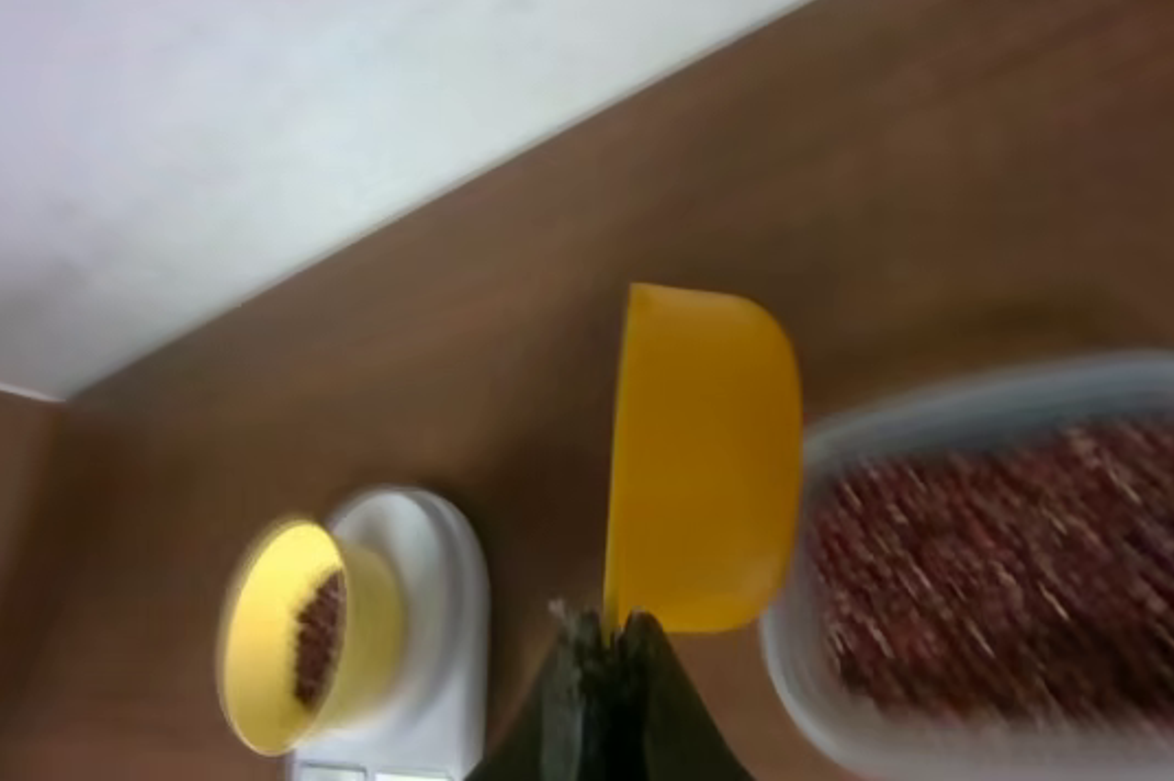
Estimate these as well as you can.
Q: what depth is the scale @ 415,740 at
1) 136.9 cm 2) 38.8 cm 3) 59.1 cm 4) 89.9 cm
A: 2)
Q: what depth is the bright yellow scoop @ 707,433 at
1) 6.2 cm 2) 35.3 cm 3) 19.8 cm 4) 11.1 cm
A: 4)
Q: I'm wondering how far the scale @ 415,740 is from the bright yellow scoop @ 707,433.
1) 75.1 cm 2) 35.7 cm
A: 2)
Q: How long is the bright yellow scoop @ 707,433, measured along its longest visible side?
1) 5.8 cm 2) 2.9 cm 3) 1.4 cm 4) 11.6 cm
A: 1)
